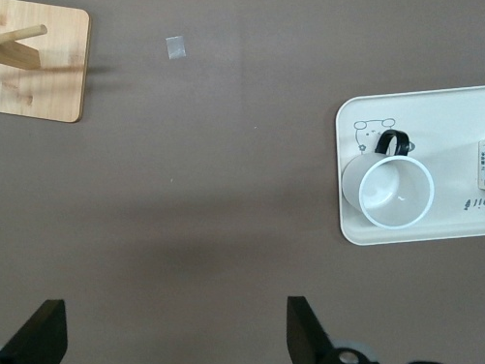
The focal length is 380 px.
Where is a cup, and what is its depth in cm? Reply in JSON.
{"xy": [387, 187], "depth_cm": 55.1}
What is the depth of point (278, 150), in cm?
55.0
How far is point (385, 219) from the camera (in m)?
0.538
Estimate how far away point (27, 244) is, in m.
0.577
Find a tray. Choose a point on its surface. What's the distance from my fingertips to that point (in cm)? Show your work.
Where the fingertips would meet: pixel (178, 306), depth: about 16.4 cm
Tray: pixel (445, 122), depth: about 53.7 cm
Forward = object depth - fingertip depth = 53.7 - 16.4 = 37.3 cm
Right of the fingertips: about 36.2 cm
Down from the fingertips: about -12.4 cm
Distance = sqrt(forward^2 + right^2 + down^2) = sqrt(37.3^2 + 36.2^2 + (-12.4)^2) = 53.4 cm
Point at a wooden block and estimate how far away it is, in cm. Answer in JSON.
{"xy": [47, 92], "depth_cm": 54.3}
